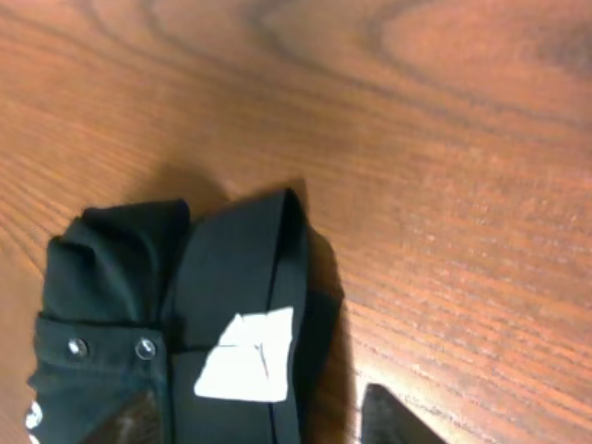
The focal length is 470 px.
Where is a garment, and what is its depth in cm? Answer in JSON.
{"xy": [154, 276], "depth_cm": 28.0}
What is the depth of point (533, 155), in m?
0.230
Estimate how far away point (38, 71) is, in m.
0.451
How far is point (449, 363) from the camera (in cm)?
24.1
